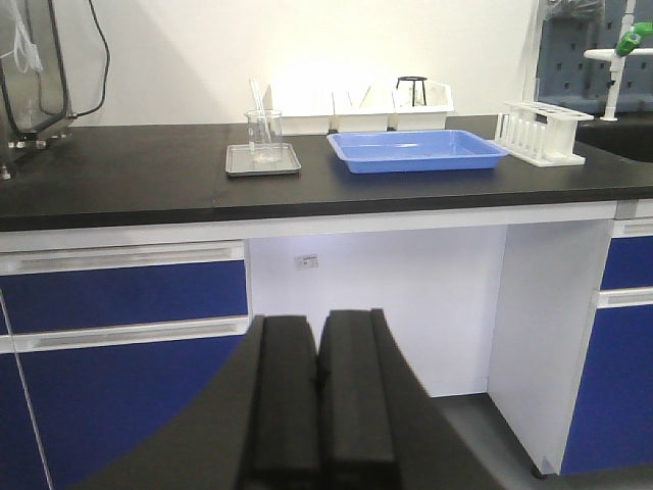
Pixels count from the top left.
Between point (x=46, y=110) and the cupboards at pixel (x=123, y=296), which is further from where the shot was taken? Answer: point (x=46, y=110)
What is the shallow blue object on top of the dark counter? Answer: It is a shallow blue plastic tray.
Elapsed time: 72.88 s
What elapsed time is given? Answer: The elapsed time given is 72.88 s.
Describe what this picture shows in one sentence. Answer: A lab-style bench with a dark countertop holds a tray, a clear container and white racks, above blue and white cabinets, with dark gripper fingers in the foreground.
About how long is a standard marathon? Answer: A standard marathon is about 42.2 kilometres long.
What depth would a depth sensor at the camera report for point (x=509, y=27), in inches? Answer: around 58.0 inches
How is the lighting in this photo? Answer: The scene is brightly and fairly evenly lit.
